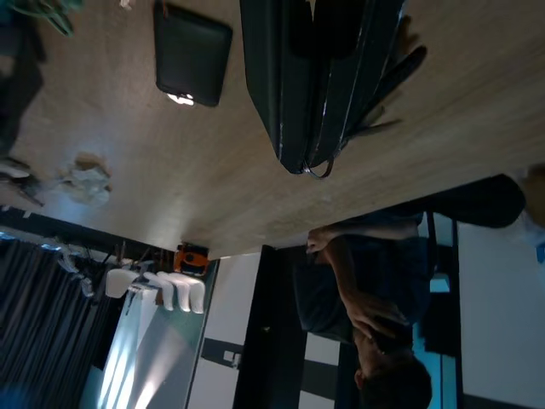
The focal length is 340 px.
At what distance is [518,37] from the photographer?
0.804 feet

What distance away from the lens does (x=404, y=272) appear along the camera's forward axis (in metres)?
0.997

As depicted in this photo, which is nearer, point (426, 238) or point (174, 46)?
point (174, 46)

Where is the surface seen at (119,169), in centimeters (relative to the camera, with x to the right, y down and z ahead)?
(-25.2, -6.4, 57.0)

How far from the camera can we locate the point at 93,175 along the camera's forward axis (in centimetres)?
59.0

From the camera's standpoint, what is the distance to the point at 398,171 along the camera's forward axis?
17.36 inches

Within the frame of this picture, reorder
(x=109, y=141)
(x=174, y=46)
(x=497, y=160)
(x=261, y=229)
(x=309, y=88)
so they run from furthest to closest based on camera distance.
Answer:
(x=261, y=229)
(x=109, y=141)
(x=497, y=160)
(x=174, y=46)
(x=309, y=88)

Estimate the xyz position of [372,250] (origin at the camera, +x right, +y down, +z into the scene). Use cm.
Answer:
(30.1, 12.9, 101.3)

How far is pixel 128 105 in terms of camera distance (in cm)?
39.2

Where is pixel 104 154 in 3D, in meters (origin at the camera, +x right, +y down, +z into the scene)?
(-0.258, -0.082, 0.530)

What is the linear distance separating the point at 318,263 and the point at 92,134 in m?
0.719

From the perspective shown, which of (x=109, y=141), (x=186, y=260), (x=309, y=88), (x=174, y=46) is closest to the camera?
(x=309, y=88)

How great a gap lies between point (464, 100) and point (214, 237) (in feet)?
2.244

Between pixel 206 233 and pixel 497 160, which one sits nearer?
pixel 497 160

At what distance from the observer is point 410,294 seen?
97.8 centimetres

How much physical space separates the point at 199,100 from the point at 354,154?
19.4 cm

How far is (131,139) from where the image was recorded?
468mm

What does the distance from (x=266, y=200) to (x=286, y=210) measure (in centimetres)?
4.8

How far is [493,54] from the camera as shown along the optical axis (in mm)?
262

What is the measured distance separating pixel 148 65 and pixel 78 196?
0.452 meters

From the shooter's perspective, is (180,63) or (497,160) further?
(497,160)

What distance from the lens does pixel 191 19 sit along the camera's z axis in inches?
10.49

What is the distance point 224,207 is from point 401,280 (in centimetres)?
61.0
